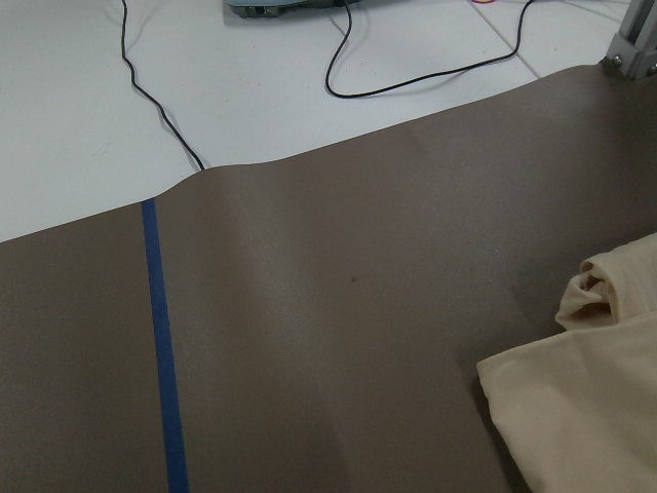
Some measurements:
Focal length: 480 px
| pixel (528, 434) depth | 23.4 cm |
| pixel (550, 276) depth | 28.0 cm |
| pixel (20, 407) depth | 27.1 cm |
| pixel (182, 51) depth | 62.8 cm |
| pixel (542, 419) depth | 23.7 cm |
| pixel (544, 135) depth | 34.1 cm |
